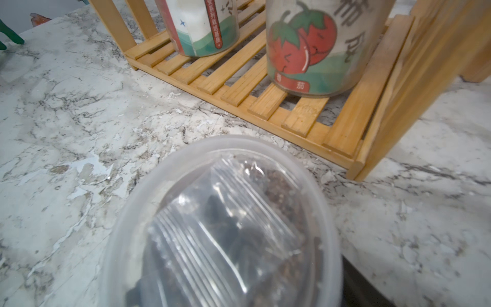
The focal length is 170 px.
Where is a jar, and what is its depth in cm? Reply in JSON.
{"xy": [202, 23], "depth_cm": 16.7}
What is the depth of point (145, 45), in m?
0.22
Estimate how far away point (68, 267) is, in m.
0.11
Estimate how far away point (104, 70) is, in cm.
24.3
